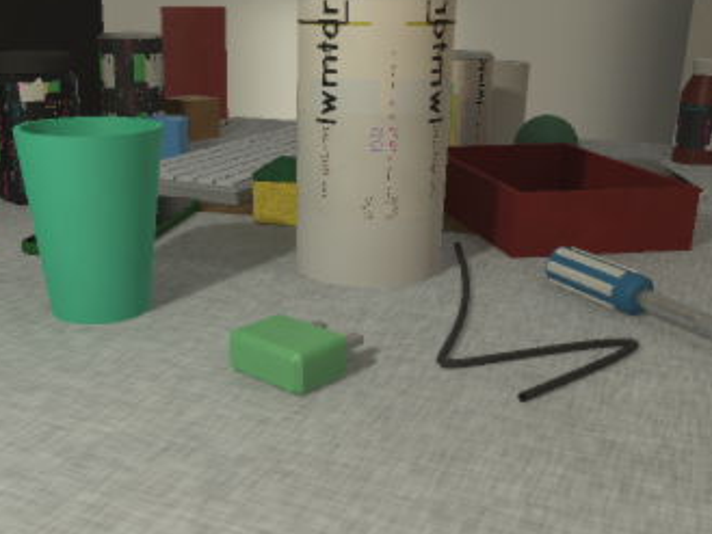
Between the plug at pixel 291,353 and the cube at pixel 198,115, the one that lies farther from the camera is the cube.
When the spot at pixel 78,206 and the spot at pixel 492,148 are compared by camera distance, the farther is the spot at pixel 492,148.
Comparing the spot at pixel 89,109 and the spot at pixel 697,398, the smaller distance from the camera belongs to the spot at pixel 697,398.
